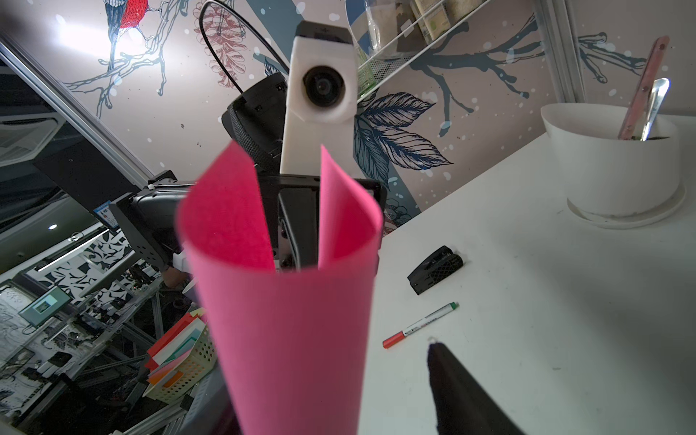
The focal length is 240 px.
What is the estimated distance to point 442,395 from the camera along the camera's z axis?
8.2 centimetres

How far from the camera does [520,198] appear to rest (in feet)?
1.653

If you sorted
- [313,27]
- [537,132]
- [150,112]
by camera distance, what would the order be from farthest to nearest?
[537,132] > [150,112] > [313,27]

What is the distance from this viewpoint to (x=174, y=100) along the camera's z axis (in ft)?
2.014

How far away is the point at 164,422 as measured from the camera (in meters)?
0.663

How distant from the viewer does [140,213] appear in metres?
0.348

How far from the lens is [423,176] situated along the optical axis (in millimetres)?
722

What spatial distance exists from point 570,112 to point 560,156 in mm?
77

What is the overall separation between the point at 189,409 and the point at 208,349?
0.135 metres

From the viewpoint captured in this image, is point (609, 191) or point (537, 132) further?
point (537, 132)

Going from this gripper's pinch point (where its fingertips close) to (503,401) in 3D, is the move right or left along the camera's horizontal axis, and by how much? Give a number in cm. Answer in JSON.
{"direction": "right", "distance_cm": 18.2}

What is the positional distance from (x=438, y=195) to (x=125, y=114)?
86.8 centimetres

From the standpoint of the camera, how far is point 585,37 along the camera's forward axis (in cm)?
54.3

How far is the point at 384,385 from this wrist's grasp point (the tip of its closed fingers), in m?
0.362

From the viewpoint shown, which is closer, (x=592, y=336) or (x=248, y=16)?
(x=592, y=336)

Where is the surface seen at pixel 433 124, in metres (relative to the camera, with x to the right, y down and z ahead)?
(0.231, -0.231, 0.667)

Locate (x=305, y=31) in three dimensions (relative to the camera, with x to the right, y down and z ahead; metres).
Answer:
(-0.021, -0.082, 0.118)

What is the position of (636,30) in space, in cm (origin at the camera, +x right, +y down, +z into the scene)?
(53.7, -32.1, 45.5)

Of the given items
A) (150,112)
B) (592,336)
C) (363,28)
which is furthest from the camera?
(150,112)

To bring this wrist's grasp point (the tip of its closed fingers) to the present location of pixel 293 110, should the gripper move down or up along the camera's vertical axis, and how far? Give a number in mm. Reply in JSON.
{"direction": "up", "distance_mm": 103}

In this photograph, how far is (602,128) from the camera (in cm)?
35.9

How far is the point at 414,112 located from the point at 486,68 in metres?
0.199

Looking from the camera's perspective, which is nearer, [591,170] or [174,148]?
[591,170]

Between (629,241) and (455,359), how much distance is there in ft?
1.392

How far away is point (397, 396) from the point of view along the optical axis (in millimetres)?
364

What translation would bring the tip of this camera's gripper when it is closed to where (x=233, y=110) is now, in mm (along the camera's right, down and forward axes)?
(-100, -134, 114)

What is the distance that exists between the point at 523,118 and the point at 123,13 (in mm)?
1005
